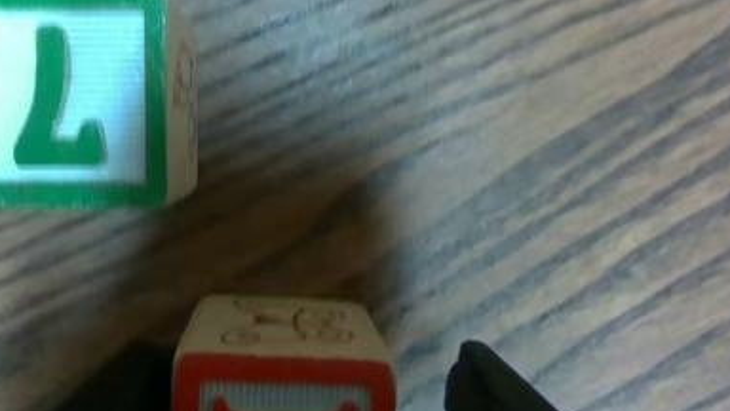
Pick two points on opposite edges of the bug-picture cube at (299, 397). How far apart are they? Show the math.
Actual size ≈ 2.7 cm
Edges: (173, 397), (394, 397)
Size in the image = 394 - 173 = 221 px
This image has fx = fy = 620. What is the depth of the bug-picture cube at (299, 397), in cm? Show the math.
Depth = focal length * actual size / size in the image = 620 * 2.7 / 221 = 7.6 cm
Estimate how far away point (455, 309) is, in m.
0.11
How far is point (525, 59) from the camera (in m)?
0.11
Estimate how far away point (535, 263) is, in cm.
11.3
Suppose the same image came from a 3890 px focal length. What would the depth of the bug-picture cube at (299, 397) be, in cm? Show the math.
Depth = focal length * actual size / size in the image = 3890 * 2.7 / 221 = 47.5 cm
